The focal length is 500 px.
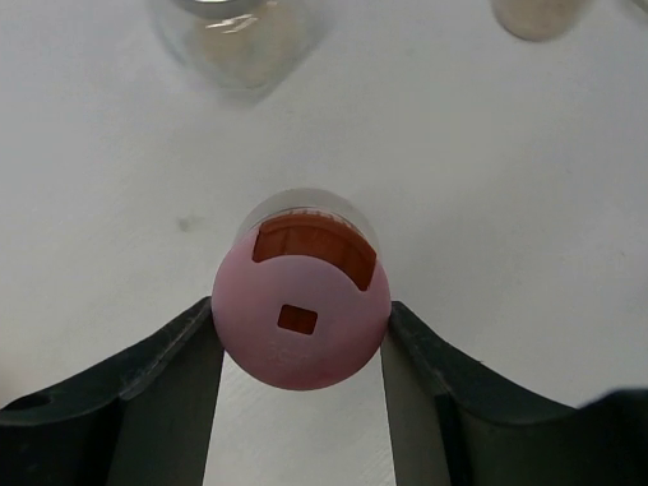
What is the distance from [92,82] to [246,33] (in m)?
0.116

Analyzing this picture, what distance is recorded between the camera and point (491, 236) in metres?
0.342

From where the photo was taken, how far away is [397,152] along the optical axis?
0.349m

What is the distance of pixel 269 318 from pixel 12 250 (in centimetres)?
29.6

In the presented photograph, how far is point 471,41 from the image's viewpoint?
1.175 ft

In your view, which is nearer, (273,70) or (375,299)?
(375,299)

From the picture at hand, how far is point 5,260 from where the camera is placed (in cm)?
34.3

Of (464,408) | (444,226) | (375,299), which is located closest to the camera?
(464,408)

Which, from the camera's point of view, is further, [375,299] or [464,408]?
[375,299]

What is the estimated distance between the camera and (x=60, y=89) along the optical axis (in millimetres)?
357

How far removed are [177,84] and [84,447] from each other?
0.331m

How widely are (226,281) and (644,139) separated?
0.341 m

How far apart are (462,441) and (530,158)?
12.85 inches

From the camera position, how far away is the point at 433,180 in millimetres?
346

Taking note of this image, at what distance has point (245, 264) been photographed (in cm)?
12.9

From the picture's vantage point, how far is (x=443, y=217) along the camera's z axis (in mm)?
343

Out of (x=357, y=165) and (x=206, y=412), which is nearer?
(x=206, y=412)

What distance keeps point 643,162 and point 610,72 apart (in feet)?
0.226

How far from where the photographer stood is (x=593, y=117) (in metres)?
0.351

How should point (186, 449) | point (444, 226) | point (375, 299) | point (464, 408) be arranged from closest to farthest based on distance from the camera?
point (464, 408), point (186, 449), point (375, 299), point (444, 226)

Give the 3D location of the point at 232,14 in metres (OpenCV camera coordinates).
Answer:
(-0.050, -0.125, 0.273)

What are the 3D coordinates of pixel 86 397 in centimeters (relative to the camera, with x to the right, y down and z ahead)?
(-3.7, 2.4, 7.6)

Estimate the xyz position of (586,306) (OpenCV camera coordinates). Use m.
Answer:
(0.178, 0.043, 0.335)
